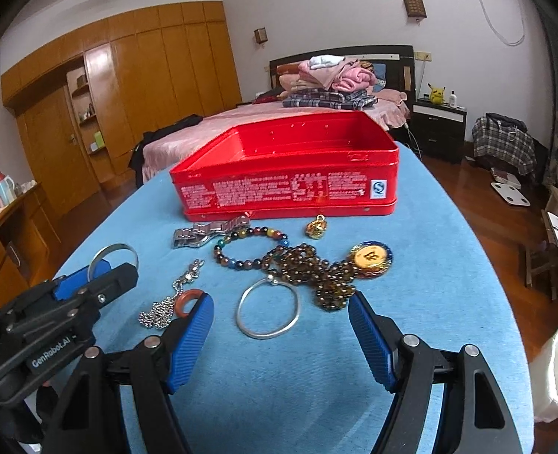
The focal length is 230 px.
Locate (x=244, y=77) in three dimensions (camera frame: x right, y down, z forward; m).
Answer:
(-0.557, -2.427, 3.118)

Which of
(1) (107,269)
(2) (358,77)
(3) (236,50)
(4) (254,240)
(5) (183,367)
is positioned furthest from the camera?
(3) (236,50)

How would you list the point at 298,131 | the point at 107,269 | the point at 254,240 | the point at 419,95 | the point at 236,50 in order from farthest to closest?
1. the point at 236,50
2. the point at 419,95
3. the point at 298,131
4. the point at 254,240
5. the point at 107,269

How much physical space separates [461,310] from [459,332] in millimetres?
18

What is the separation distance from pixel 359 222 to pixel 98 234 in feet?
1.328

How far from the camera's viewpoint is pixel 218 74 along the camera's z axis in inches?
116.88

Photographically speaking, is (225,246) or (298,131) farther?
(298,131)

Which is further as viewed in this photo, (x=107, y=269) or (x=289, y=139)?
(x=289, y=139)

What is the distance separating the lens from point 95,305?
9.2 cm

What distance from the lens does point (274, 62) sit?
257.0cm

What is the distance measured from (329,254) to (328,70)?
1.358m

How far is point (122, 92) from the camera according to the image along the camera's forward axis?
2078 mm

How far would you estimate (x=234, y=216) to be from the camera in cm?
24.8

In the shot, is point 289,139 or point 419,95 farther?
point 419,95

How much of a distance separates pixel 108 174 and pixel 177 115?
1301 mm

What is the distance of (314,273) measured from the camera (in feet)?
0.513

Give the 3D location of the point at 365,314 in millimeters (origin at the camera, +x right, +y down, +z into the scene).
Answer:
(37, 37, 88)

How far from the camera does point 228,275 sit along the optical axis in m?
0.184

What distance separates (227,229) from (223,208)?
0.086ft

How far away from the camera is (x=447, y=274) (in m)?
0.138

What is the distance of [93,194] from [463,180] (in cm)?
434.4

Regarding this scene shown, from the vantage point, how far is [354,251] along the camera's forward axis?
0.173 metres

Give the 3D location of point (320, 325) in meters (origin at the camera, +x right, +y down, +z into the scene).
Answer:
(0.026, 0.062, 0.133)
